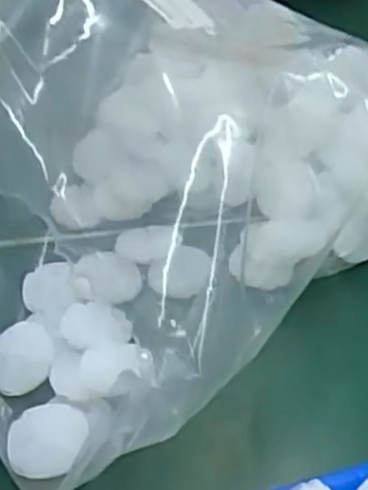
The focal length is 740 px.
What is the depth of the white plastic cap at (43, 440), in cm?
33.7
